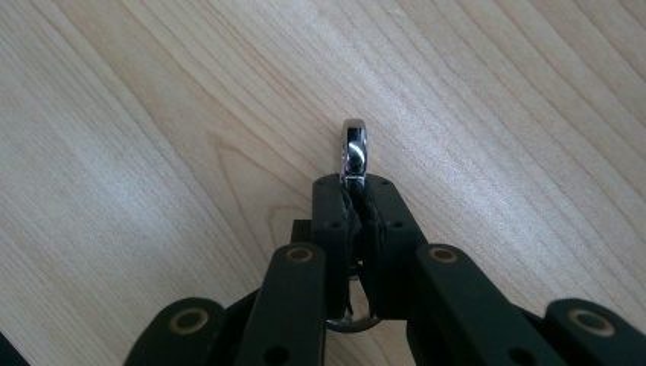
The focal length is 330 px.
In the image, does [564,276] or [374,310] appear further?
[564,276]

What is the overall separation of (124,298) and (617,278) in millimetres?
168

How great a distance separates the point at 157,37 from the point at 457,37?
0.102 meters

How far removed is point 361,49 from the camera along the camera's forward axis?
11.2 cm

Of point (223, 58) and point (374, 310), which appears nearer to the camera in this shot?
point (374, 310)

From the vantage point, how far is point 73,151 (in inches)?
4.47

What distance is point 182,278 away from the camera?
0.113 metres

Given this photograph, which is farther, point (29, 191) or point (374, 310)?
point (29, 191)

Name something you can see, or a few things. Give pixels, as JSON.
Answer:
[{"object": "metal ring", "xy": [354, 151]}]

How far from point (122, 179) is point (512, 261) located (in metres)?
0.136

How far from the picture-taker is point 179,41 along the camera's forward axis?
0.370ft

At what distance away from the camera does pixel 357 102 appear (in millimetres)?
112

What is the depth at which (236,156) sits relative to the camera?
0.113 meters

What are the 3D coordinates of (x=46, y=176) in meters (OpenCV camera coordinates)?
(-0.095, -0.002, 0.114)

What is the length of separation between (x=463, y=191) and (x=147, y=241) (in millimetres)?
109

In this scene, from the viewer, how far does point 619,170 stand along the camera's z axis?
11.1 cm

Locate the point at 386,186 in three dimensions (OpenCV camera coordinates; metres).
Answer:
(0.017, 0.001, 0.090)

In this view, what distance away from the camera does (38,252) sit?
0.373 feet
